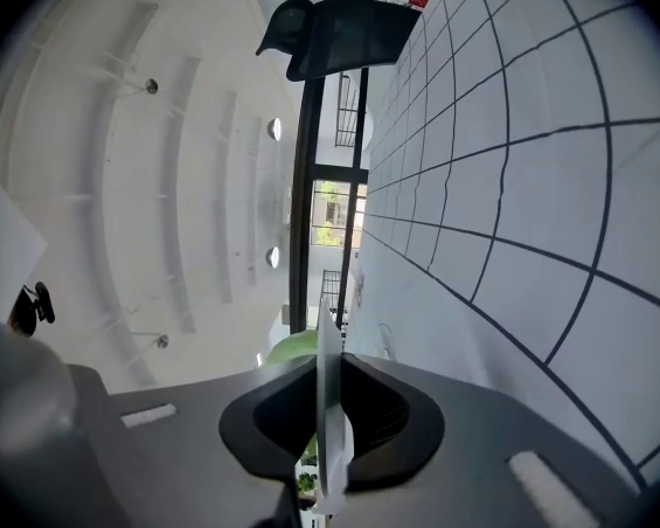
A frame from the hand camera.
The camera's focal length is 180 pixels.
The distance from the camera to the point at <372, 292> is 14.7 in.
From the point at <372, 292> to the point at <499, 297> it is 11.6 in.
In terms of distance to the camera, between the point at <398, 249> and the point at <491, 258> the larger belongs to the point at <398, 249>.
